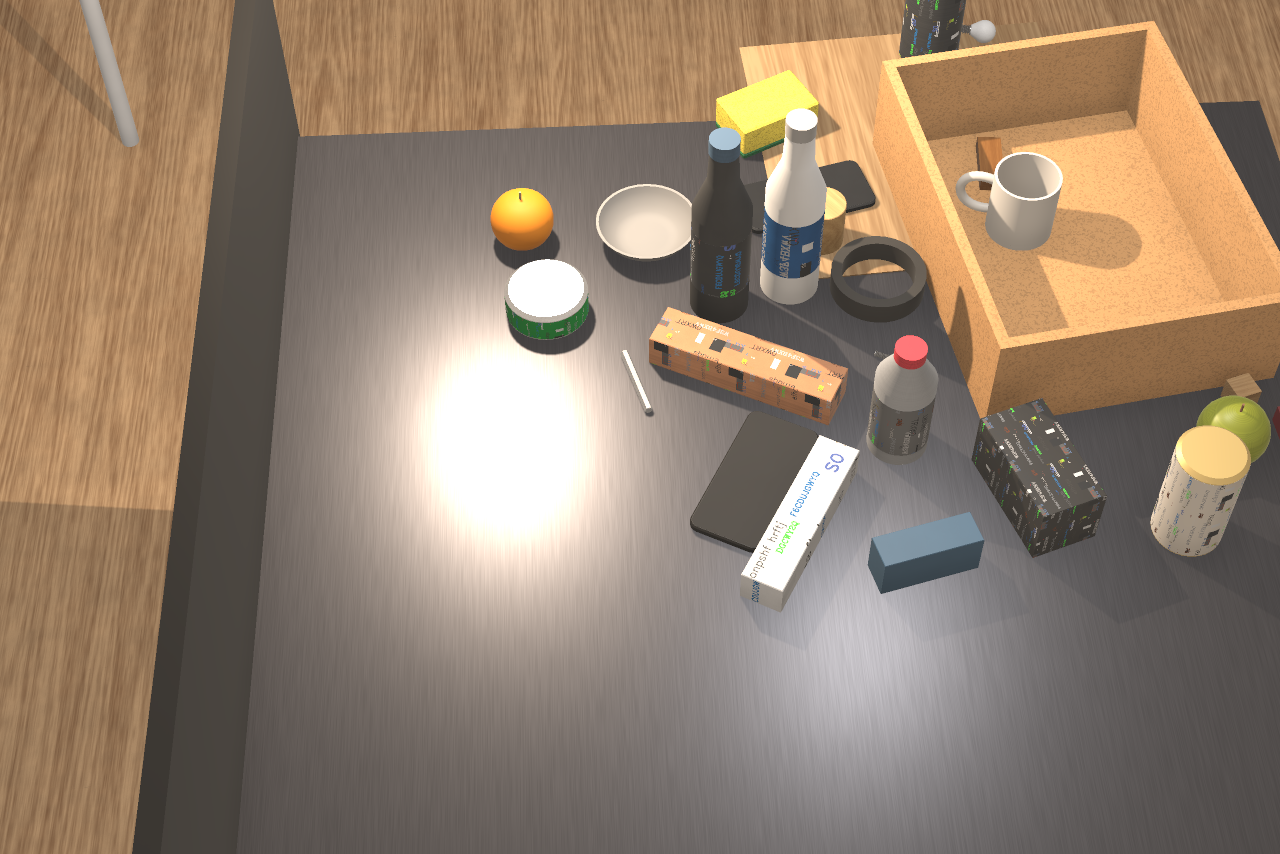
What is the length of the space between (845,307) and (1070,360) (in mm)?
252

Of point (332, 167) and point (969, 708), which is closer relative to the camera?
point (969, 708)

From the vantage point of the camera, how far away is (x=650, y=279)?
6.707 ft

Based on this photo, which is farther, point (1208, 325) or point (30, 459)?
point (30, 459)

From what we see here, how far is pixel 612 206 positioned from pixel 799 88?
0.842 ft

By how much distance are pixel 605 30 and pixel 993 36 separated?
128.3 cm

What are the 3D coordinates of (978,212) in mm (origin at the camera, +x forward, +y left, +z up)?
(2092, -359, 228)

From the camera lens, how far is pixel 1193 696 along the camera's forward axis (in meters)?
1.741

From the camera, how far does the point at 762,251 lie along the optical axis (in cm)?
199.3

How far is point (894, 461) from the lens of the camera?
1.894m

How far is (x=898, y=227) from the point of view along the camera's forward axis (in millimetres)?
2084

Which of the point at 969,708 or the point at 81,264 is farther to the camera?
the point at 81,264

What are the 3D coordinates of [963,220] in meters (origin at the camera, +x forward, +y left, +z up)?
(2.085, -0.342, 0.219)

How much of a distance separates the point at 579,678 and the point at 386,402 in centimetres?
37.0

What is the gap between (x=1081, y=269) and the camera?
204.1 cm

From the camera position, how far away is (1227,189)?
1962 millimetres

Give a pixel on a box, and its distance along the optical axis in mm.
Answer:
[799, 524], 1812 mm

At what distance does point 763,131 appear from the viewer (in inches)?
83.80
